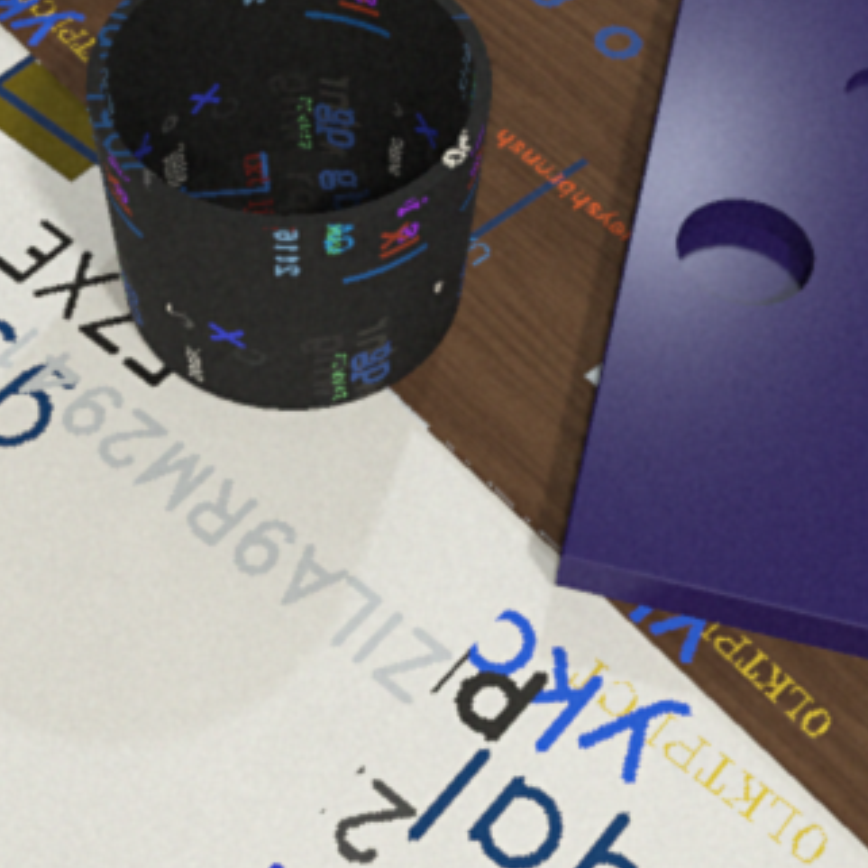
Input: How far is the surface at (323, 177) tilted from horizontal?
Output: 0 deg
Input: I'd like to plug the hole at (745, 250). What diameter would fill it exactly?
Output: 0.032 m
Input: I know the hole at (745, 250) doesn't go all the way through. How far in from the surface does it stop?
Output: 0.009 m
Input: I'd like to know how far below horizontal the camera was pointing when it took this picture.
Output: 57 deg
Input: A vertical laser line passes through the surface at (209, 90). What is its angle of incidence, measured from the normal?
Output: 88 deg
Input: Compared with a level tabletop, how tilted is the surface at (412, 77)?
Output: 88 deg
